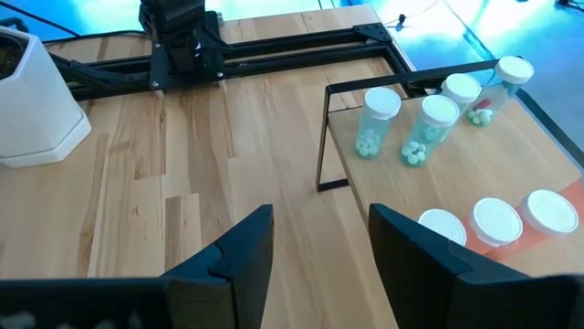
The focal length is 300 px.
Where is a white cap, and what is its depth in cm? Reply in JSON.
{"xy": [514, 68], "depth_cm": 25.0}
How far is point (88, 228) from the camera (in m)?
0.370
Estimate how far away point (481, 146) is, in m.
0.267
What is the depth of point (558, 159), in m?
0.260
